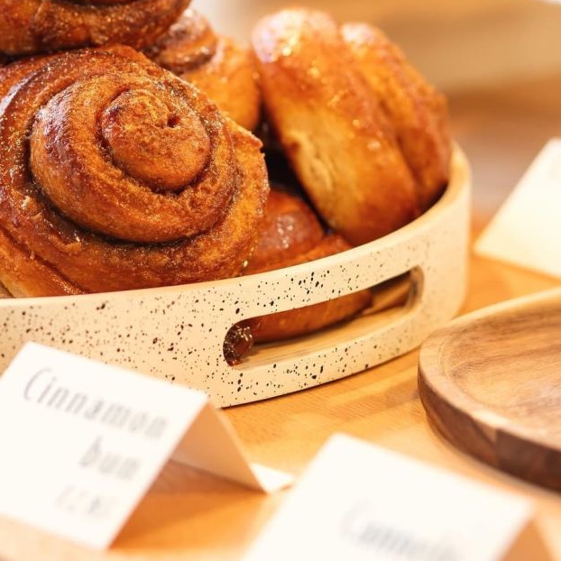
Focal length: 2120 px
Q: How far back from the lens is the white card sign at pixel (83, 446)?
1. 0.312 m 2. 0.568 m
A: 2.
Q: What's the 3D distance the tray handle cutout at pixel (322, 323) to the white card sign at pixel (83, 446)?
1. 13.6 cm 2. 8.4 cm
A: 1.
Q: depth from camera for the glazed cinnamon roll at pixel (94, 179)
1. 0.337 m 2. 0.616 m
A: 2.
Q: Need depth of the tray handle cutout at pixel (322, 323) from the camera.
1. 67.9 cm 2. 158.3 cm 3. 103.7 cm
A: 1.
